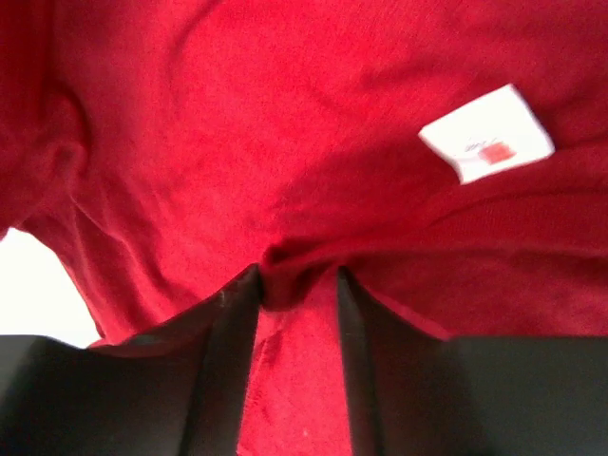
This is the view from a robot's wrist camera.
1. If the gripper had to move its fingertip point to the white label, what x, y, z displacement in centimetres along the camera axes (x right, y down, z forward) would that be?
[5.7, -4.6, -4.1]
